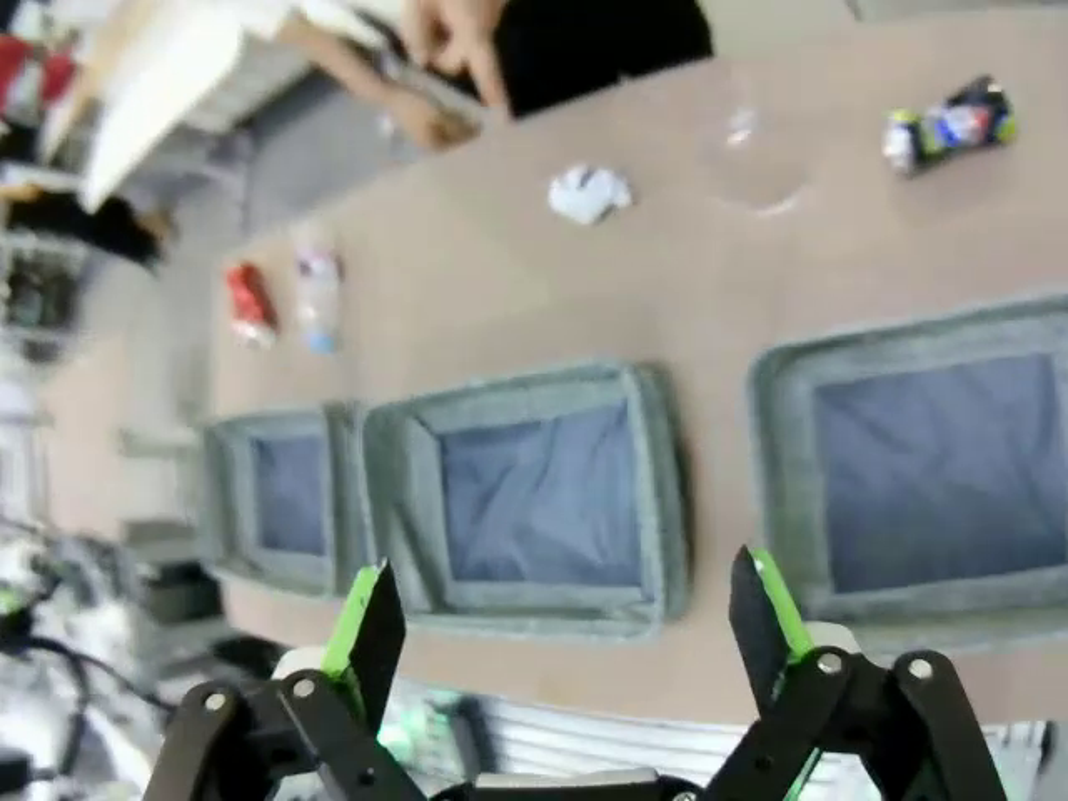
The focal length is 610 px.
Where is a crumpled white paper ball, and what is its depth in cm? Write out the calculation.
Location: (588, 191)
Edge pixels: (548, 195), (633, 195)
Size in pixels = 633 - 548 = 85 px
Actual size ≈ 7.6 cm
Depth = focal length * actual size / size in pixels = 610 * 7.6 / 85 = 54.5 cm
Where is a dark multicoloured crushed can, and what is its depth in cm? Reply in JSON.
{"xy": [952, 125], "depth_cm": 33.8}
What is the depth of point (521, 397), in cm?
56.9
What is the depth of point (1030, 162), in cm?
33.4
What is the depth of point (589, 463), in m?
0.54
